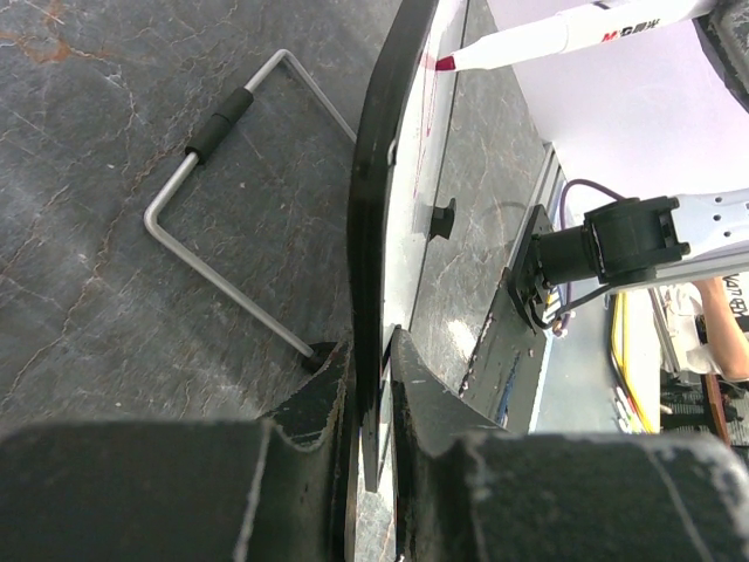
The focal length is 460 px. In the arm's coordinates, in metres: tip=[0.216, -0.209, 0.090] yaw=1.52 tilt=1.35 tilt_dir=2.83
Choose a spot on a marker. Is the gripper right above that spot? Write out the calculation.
Marker: pixel (599, 22)
Where the gripper would land: (225, 373)
Error right in the image ≈ -0.009 m (as if seen from straight overhead; perspective puts the point's pixel right of the landing spot)
Error up in the image ≈ 0.067 m
Image right, in the arm's axes = (cos(yaw), sin(yaw)) = (cos(1.52), sin(1.52)) = (0.051, 0.999)
Image up, in the arm's axes = (-sin(yaw), cos(yaw)) = (-0.999, 0.051)
Move = error right × image right + error up × image up = -0.009 × (0.051, 0.999) + 0.067 × (-0.999, 0.051) = (-0.067, -0.006) m
New position = tip + move = (0.216, -0.209) + (-0.067, -0.006) = (0.149, -0.215) m
Distance to move = √((-0.067)² + (-0.006)²) = 0.067 m
Lined up (within 0.02 m)? 0.067 ≥ 0.02, so no
